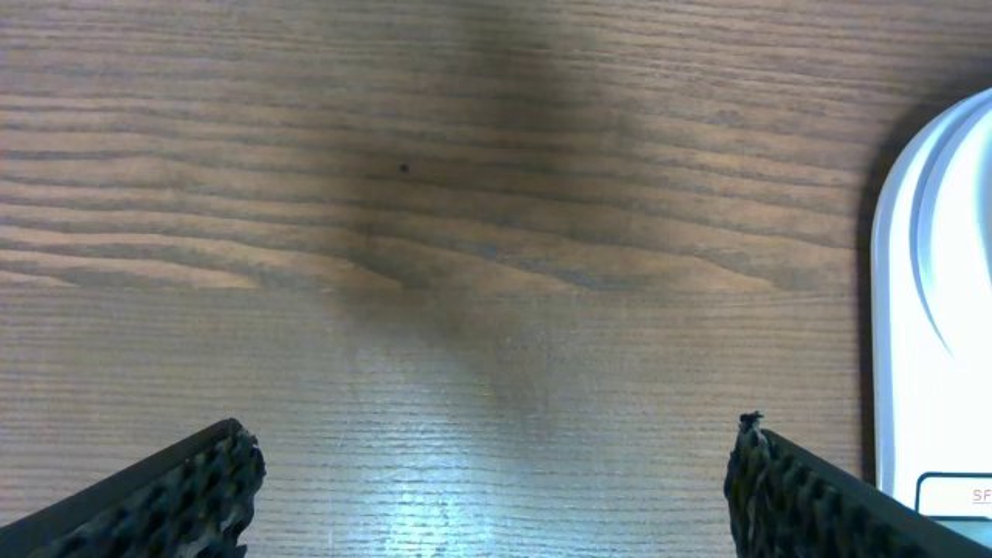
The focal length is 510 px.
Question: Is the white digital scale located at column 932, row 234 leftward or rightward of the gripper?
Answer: right

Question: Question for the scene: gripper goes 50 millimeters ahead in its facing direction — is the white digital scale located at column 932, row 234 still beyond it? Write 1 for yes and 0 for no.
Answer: 1

